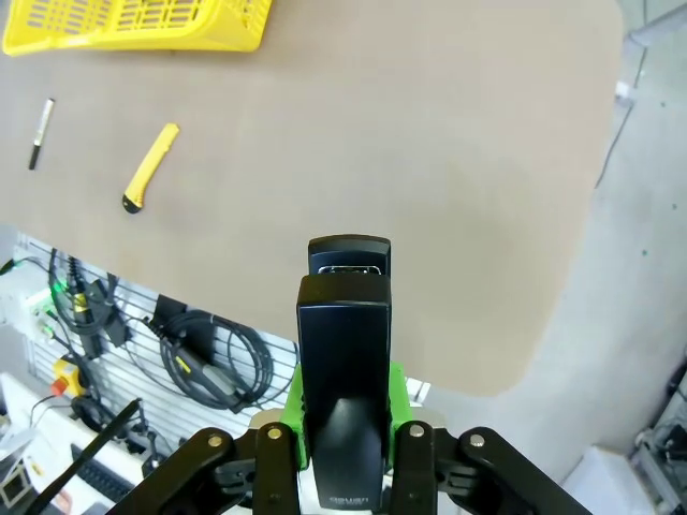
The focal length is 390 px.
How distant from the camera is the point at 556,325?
136.7 cm

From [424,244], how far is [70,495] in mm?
1315

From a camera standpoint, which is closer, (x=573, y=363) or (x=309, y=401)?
(x=309, y=401)

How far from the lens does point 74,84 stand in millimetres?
484

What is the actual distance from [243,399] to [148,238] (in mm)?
345

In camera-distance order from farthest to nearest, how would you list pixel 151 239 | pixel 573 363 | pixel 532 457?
pixel 532 457, pixel 573 363, pixel 151 239

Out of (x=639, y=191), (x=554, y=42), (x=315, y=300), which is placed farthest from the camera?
(x=639, y=191)

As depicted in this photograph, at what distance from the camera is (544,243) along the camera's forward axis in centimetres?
43.7

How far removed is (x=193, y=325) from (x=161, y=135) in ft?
1.210

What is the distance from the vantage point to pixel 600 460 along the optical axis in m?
1.326

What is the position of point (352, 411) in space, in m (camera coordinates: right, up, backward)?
(0.003, -0.049, -0.126)

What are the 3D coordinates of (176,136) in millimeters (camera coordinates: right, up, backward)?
(-228, 179, -479)

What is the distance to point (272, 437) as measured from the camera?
11.1cm

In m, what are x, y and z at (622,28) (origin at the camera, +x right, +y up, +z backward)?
(0.367, 0.316, -0.346)

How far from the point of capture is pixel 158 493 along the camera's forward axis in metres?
0.084

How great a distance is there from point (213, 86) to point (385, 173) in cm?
25.5

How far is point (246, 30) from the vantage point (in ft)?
1.184

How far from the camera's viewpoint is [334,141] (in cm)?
44.9

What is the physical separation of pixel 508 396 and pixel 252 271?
136.3cm

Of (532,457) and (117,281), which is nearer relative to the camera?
(117,281)

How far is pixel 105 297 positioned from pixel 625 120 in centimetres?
174.0

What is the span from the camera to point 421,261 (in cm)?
46.9

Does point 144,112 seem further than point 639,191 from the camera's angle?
No
